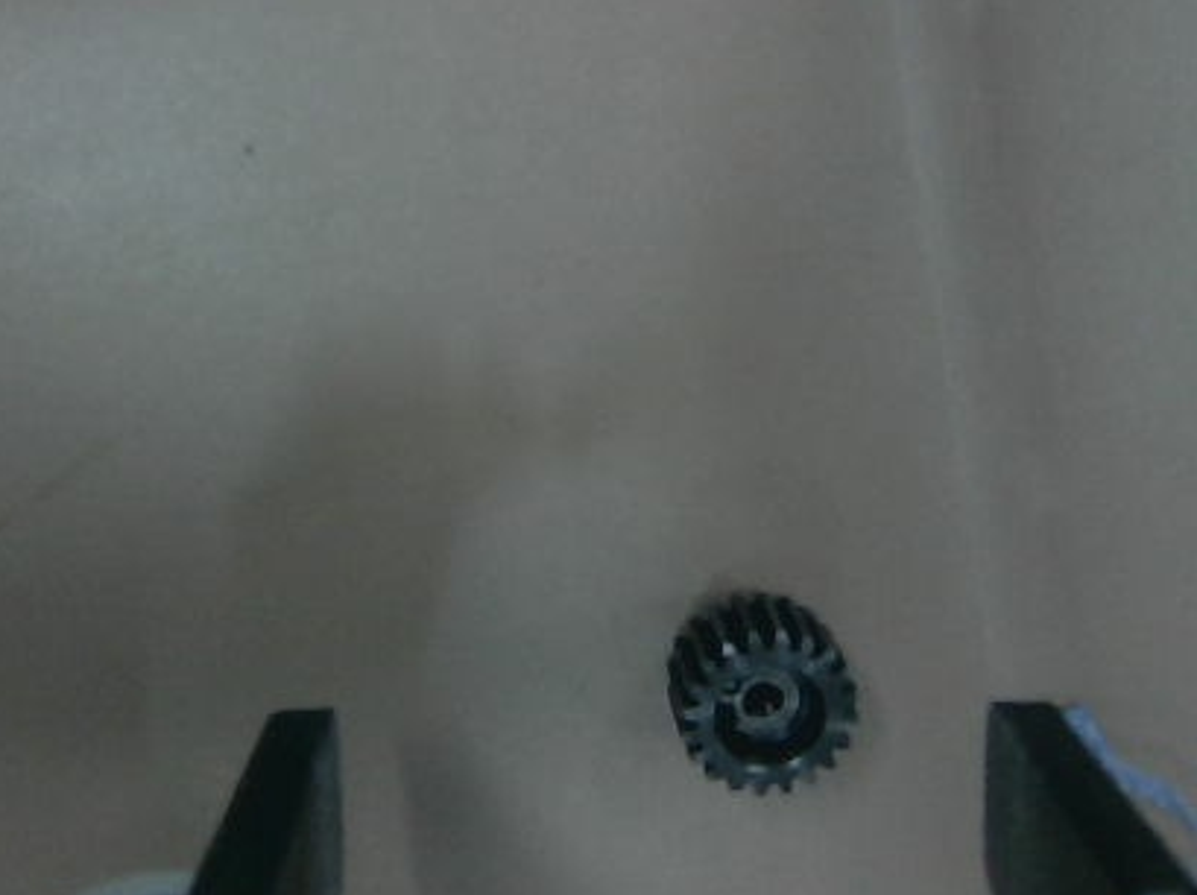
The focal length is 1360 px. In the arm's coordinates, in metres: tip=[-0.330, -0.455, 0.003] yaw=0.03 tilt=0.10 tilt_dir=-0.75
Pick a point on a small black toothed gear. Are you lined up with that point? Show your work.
Small black toothed gear: at (762, 691)
Spot straight below the gripper: (645, 715)
Offset right in the image ≈ 0.014 m
Offset up in the image ≈ 0.005 m
Image right, in the arm's axes = (cos(yaw), sin(yaw)) = (cos(0.03), sin(0.03)) = (1.000, 0.030)
Image up, in the arm's axes = (-sin(yaw), cos(yaw)) = (-0.030, 1.000)
Move = offset right × image right + offset up × image up = 0.014 × (1.000, 0.030) + 0.005 × (-0.030, 1.000) = (0.014, 0.005) m
Target = tip + move = (-0.330, -0.455) + (0.014, 0.005) = (-0.316, -0.450) m
Length of the move = √(0.014² + 0.005²) = 0.015 m
Lined up (within 0.02 m)? 0.015 < 0.02, so yes
